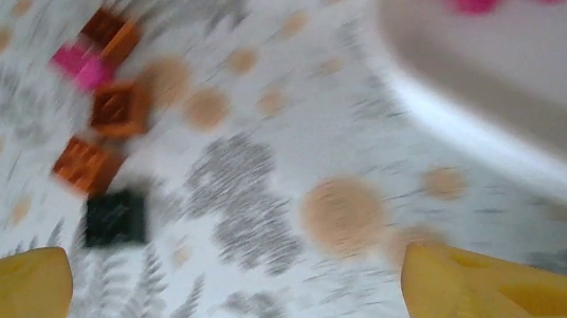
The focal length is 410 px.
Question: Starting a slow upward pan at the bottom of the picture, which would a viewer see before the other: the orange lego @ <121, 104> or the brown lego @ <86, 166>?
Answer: The brown lego

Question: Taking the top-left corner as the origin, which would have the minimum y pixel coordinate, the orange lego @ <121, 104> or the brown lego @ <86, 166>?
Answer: The orange lego

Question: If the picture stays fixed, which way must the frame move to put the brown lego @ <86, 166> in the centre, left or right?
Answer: Left

